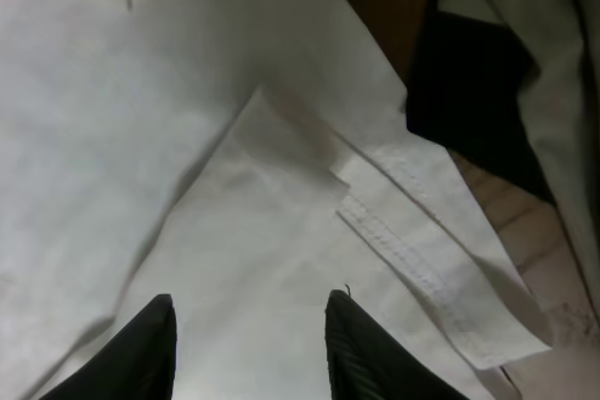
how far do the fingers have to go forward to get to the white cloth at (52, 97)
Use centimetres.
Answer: Approximately 9.2 cm.
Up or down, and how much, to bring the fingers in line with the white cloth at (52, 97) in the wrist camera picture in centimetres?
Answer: Shift 3.4 cm up to line up.
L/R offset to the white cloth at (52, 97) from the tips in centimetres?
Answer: 8.3 cm to the left or so.
